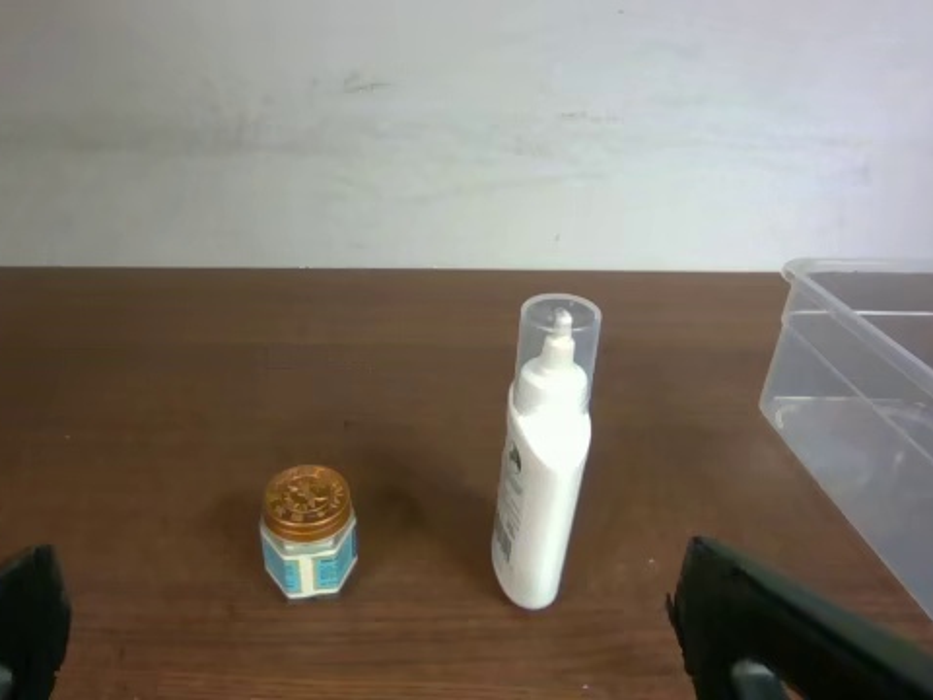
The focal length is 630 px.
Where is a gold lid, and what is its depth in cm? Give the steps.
Position in the image: (308, 508)
Endpoints: (265, 503), (350, 503)
Apparent size = 350 − 265 = 85 px
Real size ≈ 3.8 cm
Distance from the camera = focal length × real size / apparent size = 630 × 3.8 / 85 = 28.2 cm
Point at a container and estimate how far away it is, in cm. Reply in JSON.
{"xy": [877, 401], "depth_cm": 31.1}
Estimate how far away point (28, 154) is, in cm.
59.2
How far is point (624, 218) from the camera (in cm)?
59.9
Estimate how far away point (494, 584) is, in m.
0.299
